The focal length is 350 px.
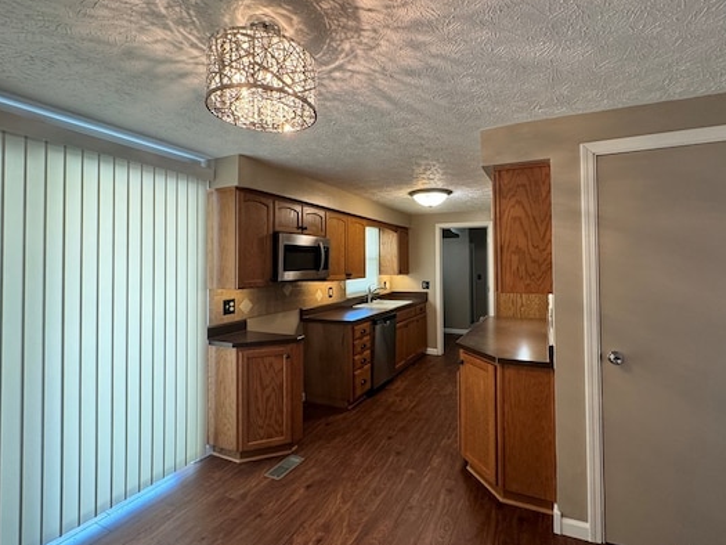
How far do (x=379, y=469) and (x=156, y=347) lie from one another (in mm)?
1799

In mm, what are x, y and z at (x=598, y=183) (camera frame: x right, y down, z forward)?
(1293, -492, 1797)

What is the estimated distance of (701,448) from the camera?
1639mm

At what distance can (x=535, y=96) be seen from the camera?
5.45 ft

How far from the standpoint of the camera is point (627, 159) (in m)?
1.73

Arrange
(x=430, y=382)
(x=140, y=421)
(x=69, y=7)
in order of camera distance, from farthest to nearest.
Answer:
(x=430, y=382) > (x=140, y=421) > (x=69, y=7)

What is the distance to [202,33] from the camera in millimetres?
1257

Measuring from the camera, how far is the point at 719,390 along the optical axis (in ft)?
5.24

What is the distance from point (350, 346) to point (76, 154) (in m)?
2.68

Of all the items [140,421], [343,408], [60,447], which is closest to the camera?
[60,447]

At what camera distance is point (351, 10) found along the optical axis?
3.59 ft

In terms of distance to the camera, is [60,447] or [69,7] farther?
[60,447]

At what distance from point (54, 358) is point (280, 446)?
1.61m

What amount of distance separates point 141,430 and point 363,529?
1.57 meters

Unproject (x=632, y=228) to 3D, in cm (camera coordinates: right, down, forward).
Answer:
(143, -23, 173)

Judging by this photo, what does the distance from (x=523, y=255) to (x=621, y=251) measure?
50cm

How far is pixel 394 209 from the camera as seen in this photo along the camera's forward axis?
532cm

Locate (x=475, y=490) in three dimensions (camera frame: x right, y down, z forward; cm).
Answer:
(75, 143, 234)

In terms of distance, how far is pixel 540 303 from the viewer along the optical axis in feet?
11.5

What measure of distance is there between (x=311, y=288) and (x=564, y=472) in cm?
296

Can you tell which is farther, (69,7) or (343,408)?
(343,408)

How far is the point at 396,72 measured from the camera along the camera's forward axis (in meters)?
1.48

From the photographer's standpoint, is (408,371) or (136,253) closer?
(136,253)
